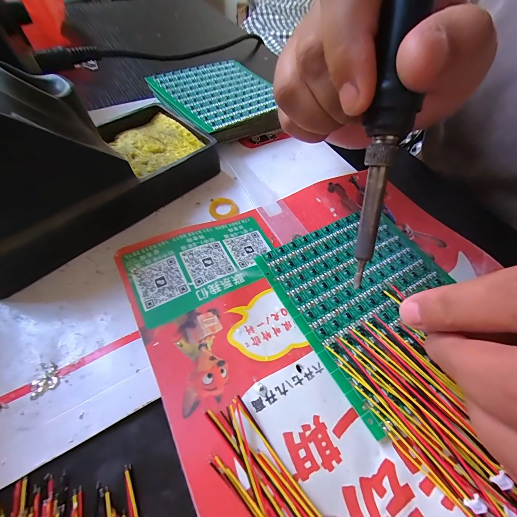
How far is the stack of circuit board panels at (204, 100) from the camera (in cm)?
24.3
